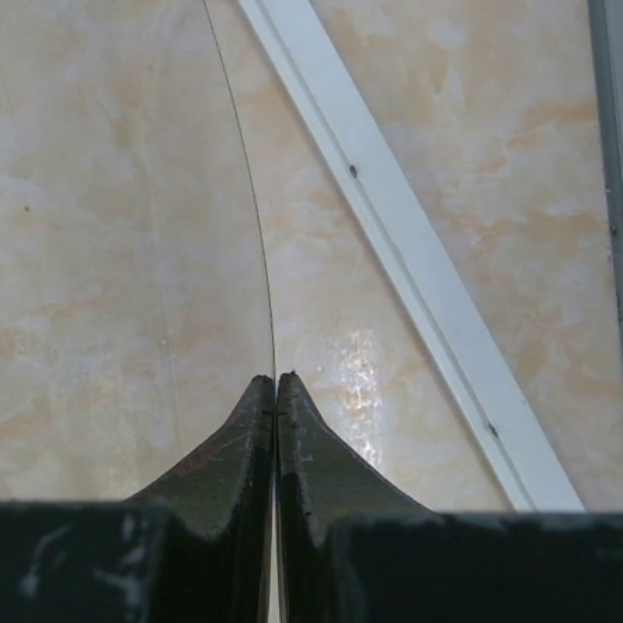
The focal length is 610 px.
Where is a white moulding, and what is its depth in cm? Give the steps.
Location: (303, 55)
Endpoints: (375, 251), (428, 222)
Apparent size = √((428 - 375)² + (251 - 222)²) = 60 px
Real size ≈ 2.4 cm
Depth = focal length × real size / apparent size = 610 × 2.4 / 60 = 24.4 cm
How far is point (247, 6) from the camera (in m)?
0.253
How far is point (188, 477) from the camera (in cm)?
8.5
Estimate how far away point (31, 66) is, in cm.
26.3
